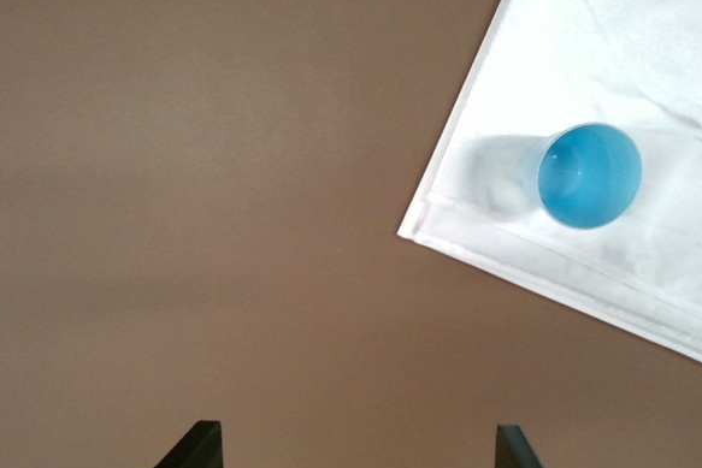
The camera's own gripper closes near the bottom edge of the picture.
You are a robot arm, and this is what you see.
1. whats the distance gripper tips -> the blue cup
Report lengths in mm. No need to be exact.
332
